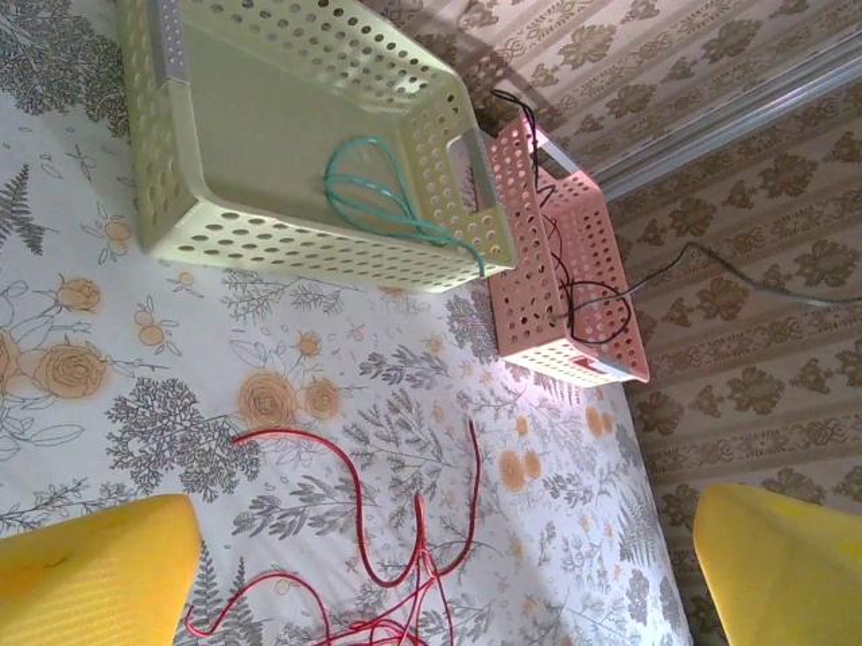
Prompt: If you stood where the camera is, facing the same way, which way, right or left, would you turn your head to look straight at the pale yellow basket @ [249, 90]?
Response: Left

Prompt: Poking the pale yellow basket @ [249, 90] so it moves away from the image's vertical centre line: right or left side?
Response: Right

